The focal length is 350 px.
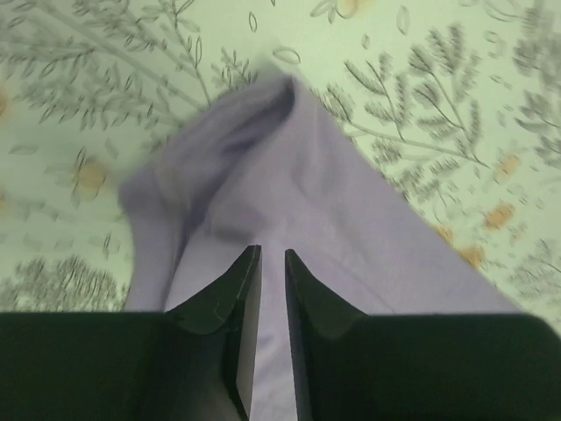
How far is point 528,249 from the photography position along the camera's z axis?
0.808 feet

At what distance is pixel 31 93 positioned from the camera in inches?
4.71

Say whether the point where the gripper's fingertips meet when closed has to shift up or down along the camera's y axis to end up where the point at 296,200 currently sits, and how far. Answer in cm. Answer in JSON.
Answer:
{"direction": "up", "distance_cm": 2.5}

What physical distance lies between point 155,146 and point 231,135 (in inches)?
1.24

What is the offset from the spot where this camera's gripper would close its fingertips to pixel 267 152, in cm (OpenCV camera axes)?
(-0.1, -4.5, 0.1)

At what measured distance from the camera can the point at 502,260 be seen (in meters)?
0.24

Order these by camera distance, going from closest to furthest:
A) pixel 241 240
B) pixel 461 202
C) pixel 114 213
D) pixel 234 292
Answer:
pixel 234 292
pixel 114 213
pixel 241 240
pixel 461 202

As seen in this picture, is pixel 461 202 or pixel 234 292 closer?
pixel 234 292

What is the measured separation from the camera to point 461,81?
161 millimetres

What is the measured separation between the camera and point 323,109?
0.493 ft

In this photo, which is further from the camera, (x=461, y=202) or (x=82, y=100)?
(x=461, y=202)

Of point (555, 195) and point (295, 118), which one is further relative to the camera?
point (555, 195)

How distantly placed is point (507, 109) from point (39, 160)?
0.22 m

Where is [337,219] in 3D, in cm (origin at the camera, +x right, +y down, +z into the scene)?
(3.3, 0.3, 18.1)

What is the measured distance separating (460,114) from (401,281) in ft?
0.35

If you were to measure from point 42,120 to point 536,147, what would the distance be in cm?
24.7

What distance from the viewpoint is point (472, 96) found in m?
0.17

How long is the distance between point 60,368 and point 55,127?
4.89 inches

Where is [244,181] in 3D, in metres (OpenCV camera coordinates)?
(-0.013, -0.014, 0.155)

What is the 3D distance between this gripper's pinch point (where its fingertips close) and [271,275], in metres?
0.04

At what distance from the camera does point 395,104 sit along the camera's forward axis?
159 millimetres

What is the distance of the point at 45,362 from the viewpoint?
0.03 meters

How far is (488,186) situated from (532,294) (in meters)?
0.14

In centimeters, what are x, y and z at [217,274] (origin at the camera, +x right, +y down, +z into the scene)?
(-2.9, 3.1, 17.9)

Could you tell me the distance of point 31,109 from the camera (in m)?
0.12

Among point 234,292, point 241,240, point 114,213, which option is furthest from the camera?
point 241,240

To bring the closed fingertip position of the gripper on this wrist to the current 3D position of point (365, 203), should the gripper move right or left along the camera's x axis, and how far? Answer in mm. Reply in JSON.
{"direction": "right", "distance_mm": 50}
